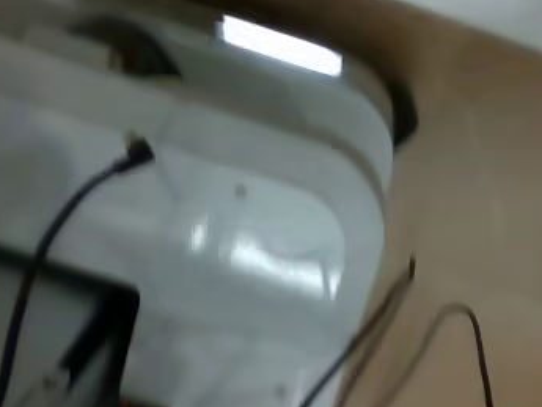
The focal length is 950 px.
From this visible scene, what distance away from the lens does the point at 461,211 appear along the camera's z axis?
0.792 metres

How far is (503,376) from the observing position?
0.841 m

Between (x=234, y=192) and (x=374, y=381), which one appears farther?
(x=374, y=381)

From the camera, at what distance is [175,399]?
657 millimetres

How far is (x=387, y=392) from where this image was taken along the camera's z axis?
2.844 feet

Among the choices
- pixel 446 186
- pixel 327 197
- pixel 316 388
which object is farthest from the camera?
pixel 446 186

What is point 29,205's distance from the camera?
578 mm

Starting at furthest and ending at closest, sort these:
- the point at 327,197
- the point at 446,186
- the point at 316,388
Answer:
the point at 446,186 → the point at 316,388 → the point at 327,197

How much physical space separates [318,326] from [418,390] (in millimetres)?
312

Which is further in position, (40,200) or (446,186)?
(446,186)

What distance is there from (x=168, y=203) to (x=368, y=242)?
0.115m

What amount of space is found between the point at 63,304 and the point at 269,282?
14.9 cm

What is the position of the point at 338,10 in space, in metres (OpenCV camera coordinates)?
(0.053, -0.152, 0.757)

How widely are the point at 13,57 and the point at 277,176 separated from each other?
0.506 ft

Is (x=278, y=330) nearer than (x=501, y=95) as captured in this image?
Yes

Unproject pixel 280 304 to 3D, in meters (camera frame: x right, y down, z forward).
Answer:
(0.006, 0.061, 0.576)

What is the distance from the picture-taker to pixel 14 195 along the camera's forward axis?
577 millimetres

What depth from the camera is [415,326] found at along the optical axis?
2.745 feet

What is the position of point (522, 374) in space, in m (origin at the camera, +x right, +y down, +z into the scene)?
(0.224, 0.153, 0.838)

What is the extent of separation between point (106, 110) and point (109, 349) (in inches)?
7.59

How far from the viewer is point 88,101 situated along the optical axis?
52.2cm

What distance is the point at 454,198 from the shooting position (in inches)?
31.08

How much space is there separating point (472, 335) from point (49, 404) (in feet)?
1.346
